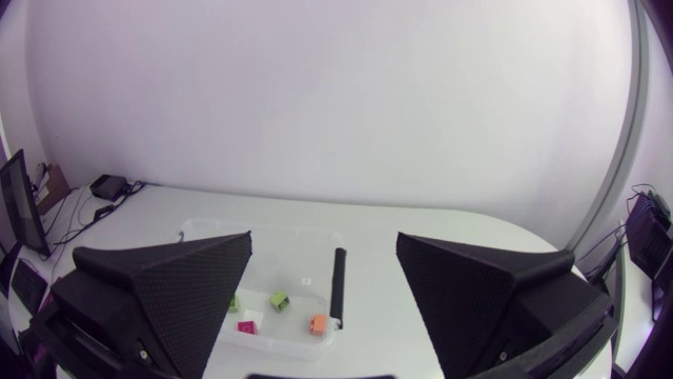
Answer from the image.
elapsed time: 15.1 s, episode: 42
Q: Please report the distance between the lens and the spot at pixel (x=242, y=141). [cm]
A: 62.4 centimetres
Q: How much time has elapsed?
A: The elapsed time is 15.1 s.
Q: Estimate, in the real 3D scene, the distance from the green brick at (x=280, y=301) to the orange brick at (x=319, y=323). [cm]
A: 8.3 centimetres
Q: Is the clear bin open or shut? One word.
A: Open
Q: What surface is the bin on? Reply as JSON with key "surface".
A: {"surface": "white table"}
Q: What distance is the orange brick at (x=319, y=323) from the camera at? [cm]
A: 36.5 centimetres
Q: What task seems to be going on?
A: Picking up small colored blocks
